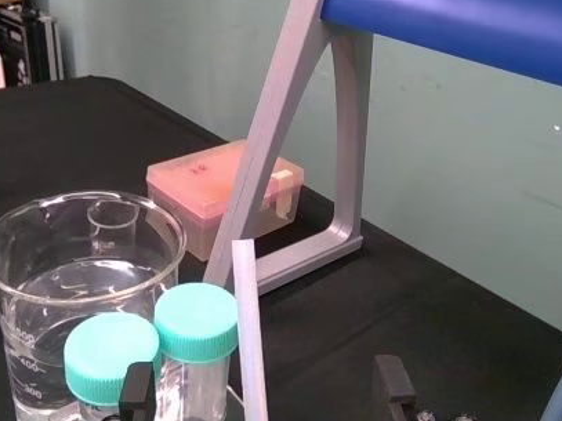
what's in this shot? A black bench with a clear glass beaker, two teal-capped clear tubes, a pale upright strip, a grey frame with a blue part on top, and a translucent pinkish box near the wall.
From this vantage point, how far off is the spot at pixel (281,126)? Roughly 346 mm
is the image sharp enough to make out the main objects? Yes, it's a bit soft and low-res, but the main objects are easy to make out.
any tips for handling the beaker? It looks like glass with clear liquid in it, so grip gently, keep it upright and move slowly.
